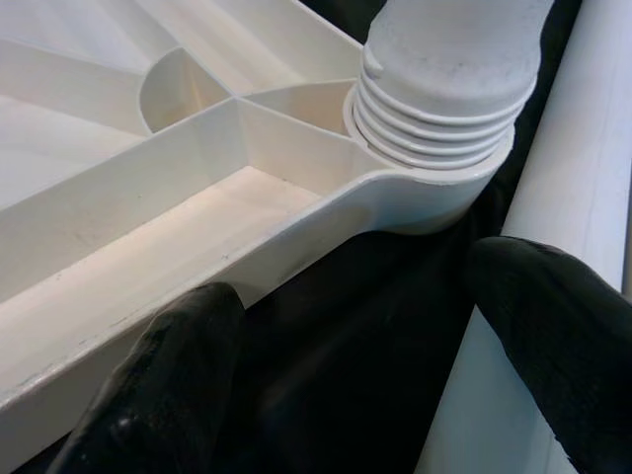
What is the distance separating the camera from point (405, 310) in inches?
4.64

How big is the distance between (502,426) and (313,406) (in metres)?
0.04

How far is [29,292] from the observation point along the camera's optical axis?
0.423ft

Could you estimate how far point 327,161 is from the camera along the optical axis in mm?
133

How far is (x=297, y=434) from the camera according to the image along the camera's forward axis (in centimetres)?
9.9

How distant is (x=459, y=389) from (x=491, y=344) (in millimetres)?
13

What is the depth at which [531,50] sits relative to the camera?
91 mm

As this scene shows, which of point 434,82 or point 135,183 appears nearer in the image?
point 434,82

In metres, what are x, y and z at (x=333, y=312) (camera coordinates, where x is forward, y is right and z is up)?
(0.117, 0.005, -0.024)

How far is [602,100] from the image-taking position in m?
0.15

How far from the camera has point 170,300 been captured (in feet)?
0.30

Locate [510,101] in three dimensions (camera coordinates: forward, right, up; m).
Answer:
(0.099, 0.048, 0.032)

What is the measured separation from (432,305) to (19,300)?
0.424 ft

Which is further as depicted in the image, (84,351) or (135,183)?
(135,183)

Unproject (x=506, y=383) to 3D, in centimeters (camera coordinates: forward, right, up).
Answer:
(8.7, 4.1, -3.3)

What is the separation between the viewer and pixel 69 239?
13.1cm

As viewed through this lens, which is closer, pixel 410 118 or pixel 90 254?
pixel 410 118

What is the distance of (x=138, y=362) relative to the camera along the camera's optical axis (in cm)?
6.4
